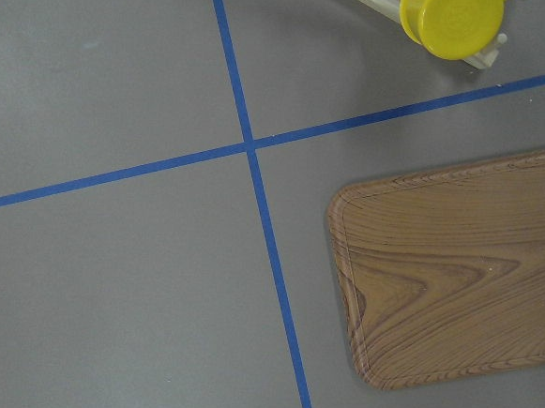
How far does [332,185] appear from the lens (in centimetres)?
46.2

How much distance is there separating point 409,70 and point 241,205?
22.6 cm

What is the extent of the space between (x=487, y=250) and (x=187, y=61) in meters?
0.369

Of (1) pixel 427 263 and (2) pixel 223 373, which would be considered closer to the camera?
(1) pixel 427 263

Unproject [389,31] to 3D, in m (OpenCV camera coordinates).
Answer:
(0.122, -0.180, 0.452)

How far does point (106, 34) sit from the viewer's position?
470 mm

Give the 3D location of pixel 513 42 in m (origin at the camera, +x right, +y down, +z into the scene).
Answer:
(0.249, -0.167, 0.445)

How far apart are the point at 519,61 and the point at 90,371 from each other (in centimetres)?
56.8

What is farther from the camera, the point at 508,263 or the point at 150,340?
the point at 150,340

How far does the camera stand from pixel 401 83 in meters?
0.453

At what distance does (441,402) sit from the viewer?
46.5 cm

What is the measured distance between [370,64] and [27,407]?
0.537 m

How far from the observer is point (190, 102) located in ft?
1.532

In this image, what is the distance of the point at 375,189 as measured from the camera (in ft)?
1.462

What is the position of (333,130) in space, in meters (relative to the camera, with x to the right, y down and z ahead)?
(0.064, -0.077, 0.459)

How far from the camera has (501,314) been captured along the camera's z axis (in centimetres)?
44.2

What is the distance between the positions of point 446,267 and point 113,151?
373 millimetres

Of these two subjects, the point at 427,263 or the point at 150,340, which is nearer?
the point at 427,263

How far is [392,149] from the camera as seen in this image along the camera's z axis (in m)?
0.456

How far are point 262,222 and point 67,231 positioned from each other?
0.707ft

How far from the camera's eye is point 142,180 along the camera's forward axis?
47.4 cm
